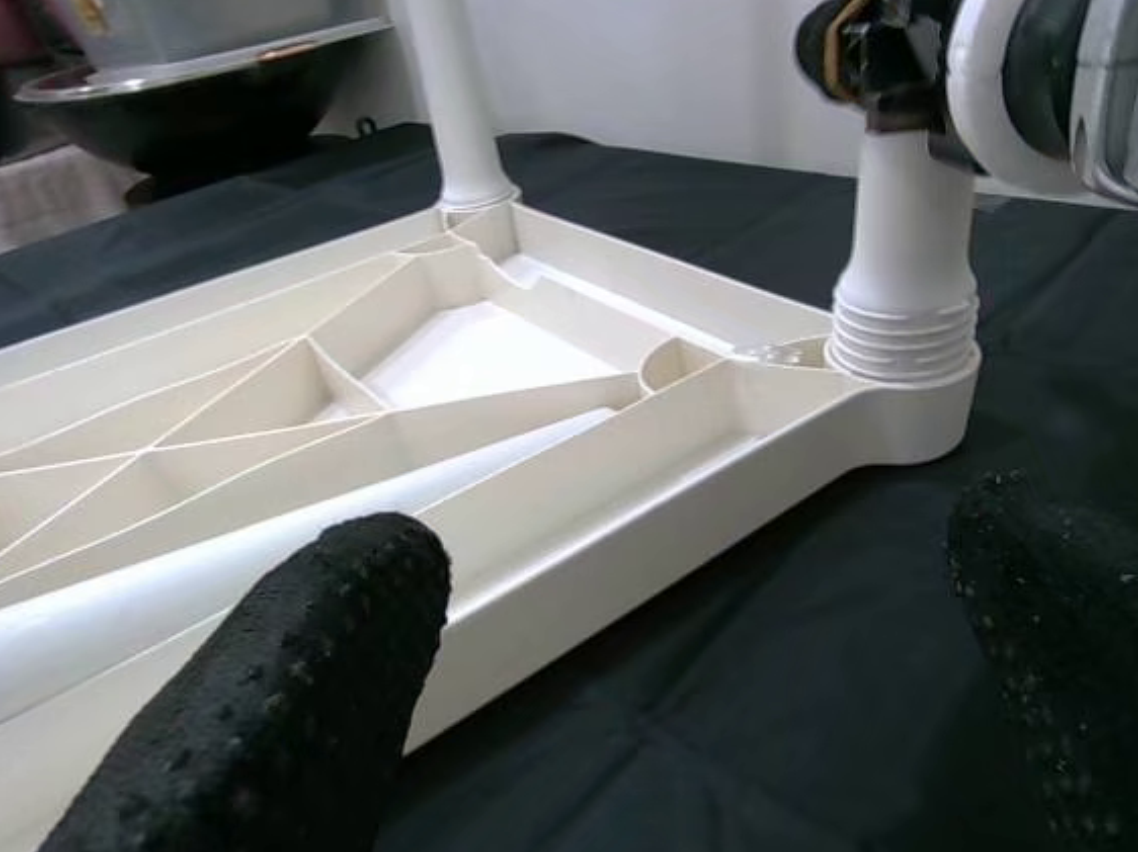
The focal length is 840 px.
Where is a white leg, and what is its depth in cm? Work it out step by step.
Position in the image: (906, 290)
Edge pixels: (899, 385), (919, 131)
Size in the image = sqrt((919 - 899)^2 + (385 - 131)^2) = 255 px
Physical size ≈ 7.5 cm
Distance = focal length * physical size / size in the image = 840 * 7.5 / 255 = 24.7 cm
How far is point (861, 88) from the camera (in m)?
0.221
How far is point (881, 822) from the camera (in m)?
0.179
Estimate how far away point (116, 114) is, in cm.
76.7
